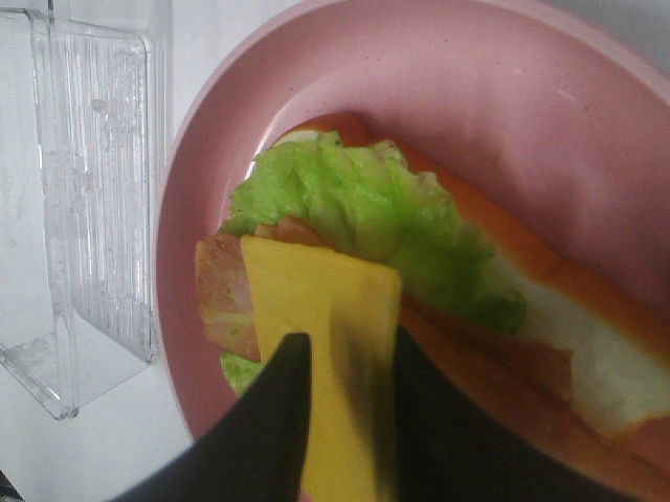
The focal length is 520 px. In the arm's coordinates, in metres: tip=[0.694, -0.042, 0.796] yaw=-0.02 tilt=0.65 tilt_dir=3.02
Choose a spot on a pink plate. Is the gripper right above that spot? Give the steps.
Pink plate: pixel (515, 93)
Where the gripper would land: (339, 364)
Gap right in the image ≈ 0.016 m
Gap up in the image ≈ 0.059 m
Image right, in the arm's axes = (cos(yaw), sin(yaw)) = (cos(-0.02), sin(-0.02)) = (1.000, -0.020)
Image up, in the arm's axes = (-sin(yaw), cos(yaw)) = (0.020, 1.000)
Move = gap right × image right + gap up × image up = 0.016 × (1.000, -0.020) + 0.059 × (0.020, 1.000) = (0.017, 0.059) m
New position = tip + move = (0.694, -0.042) + (0.017, 0.059) = (0.711, 0.017) m
Distance to move = √(0.017² + 0.059²) = 0.061 m
Lined up (within 0.02 m)? 0.061 ≥ 0.02, so no
